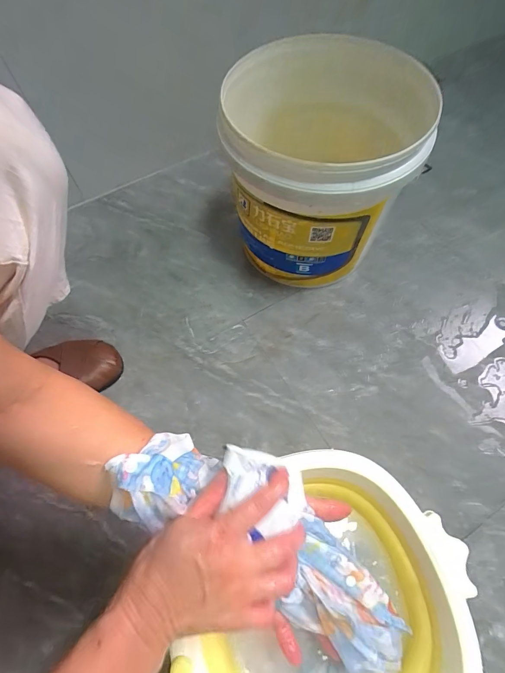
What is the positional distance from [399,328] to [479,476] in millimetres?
226

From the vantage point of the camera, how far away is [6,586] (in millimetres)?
408

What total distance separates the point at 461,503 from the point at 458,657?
0.17 metres

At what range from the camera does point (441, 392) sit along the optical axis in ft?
1.62

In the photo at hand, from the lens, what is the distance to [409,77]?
0.45 m

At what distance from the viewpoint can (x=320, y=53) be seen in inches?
17.77

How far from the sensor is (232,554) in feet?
0.81

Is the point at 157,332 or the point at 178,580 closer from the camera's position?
the point at 178,580

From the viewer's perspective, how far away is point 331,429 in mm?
478

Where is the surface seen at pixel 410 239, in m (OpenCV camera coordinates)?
(0.282, -0.173, 0.613)

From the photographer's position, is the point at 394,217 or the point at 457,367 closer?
the point at 457,367

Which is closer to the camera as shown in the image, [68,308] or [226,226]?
[68,308]

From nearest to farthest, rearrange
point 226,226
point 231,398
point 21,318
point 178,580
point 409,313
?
point 178,580 → point 21,318 → point 231,398 → point 409,313 → point 226,226

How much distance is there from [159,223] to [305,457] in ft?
1.63

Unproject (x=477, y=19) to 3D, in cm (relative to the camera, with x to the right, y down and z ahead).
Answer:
(53.8, -75.9, 82.3)

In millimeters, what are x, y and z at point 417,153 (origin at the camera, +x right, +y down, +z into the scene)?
(182, -202, 379)

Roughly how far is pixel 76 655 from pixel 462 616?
0.32 meters

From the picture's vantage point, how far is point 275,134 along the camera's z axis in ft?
1.93

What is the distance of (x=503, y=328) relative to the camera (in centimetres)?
53.6

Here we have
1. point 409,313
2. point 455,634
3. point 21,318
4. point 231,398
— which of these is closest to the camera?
point 21,318

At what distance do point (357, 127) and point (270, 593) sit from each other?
0.61 m

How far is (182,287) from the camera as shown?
1.923 feet

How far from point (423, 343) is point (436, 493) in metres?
0.21
